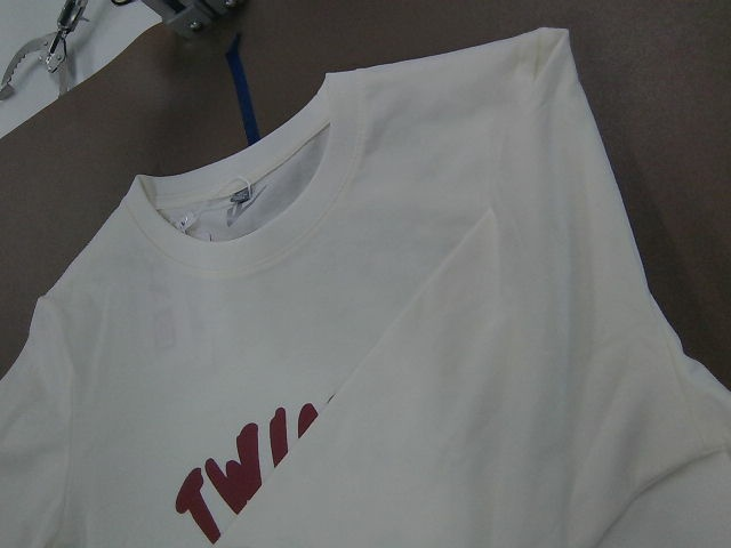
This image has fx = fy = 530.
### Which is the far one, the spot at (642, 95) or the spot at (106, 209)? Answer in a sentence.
The more distant is the spot at (106, 209).

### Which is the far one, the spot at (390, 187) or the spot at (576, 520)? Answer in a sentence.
The more distant is the spot at (390, 187).

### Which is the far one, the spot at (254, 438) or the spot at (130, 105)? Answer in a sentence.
The more distant is the spot at (130, 105).

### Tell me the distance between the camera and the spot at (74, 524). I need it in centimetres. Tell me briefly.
38.3 cm from the camera.

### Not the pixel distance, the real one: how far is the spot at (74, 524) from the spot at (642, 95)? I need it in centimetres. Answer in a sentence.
It's about 46.3 cm.

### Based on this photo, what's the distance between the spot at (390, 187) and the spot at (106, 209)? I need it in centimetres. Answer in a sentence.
It comes to 24.0 cm.

